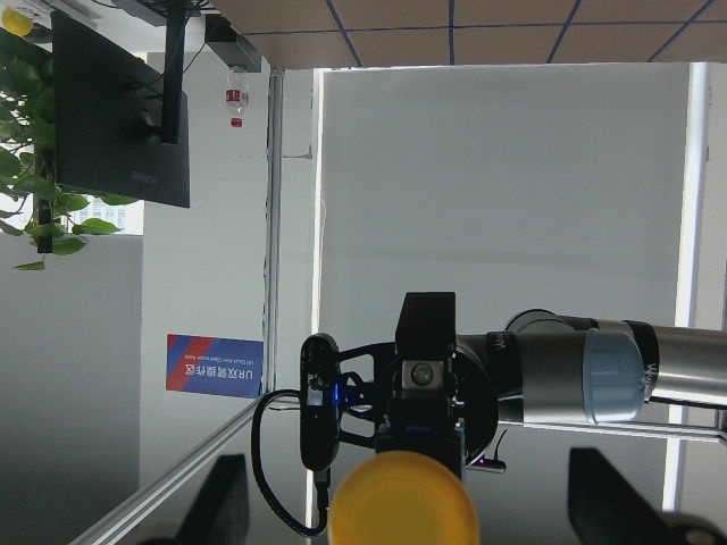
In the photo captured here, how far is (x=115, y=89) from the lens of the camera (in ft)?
3.639

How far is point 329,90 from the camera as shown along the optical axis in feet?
8.533

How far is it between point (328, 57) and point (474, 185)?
134.4 centimetres

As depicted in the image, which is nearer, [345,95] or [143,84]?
[143,84]

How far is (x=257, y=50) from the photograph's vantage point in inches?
52.37

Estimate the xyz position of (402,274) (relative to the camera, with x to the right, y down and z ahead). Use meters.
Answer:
(0.182, 0.008, 2.608)

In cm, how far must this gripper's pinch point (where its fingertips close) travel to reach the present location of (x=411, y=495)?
1.3

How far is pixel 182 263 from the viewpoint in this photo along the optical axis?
259.8 cm

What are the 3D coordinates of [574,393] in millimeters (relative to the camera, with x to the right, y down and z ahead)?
(162, 94, 412)

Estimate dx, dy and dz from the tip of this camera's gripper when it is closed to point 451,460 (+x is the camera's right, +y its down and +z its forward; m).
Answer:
(0.027, 0.028, 0.080)

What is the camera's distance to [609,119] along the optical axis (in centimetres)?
240.6

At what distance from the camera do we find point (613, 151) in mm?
2412

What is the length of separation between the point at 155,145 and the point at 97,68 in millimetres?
229

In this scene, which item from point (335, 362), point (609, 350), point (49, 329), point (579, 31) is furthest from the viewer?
point (49, 329)

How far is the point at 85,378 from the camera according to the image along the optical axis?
276.7 cm

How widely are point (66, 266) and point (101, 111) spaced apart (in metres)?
1.998

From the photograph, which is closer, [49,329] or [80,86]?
[80,86]

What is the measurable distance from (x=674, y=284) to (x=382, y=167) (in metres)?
1.457

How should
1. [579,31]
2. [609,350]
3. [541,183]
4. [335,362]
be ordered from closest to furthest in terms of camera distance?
[335,362]
[609,350]
[579,31]
[541,183]

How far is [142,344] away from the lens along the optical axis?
8.725 ft

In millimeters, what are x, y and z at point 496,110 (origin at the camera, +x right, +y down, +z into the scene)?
(615, -761, 2483)

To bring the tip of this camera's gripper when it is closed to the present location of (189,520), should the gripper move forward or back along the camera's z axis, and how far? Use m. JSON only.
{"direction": "back", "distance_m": 0.048}

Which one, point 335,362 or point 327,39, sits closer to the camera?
point 335,362

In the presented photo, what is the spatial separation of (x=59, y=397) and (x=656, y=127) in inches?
127.80

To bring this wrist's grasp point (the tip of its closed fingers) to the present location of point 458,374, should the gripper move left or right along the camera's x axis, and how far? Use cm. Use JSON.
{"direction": "right", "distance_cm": 4.3}

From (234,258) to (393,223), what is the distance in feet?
2.598

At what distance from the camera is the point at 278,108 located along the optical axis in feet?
4.620
